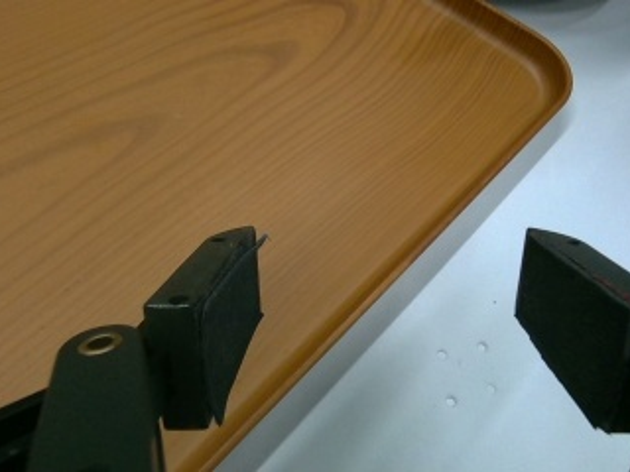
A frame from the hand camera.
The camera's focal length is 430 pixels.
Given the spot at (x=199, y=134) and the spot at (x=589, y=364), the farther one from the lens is the spot at (x=199, y=134).
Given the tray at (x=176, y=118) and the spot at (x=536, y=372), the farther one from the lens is the tray at (x=176, y=118).
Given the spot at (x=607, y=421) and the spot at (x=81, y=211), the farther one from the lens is the spot at (x=81, y=211).
